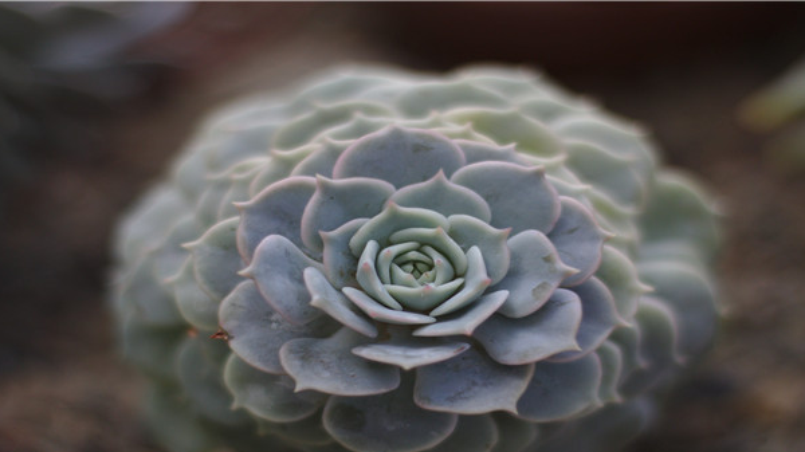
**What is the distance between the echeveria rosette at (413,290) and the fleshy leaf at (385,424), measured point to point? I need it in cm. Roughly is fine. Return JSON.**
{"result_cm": 3}

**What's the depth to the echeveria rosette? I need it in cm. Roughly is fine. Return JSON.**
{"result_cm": 24}

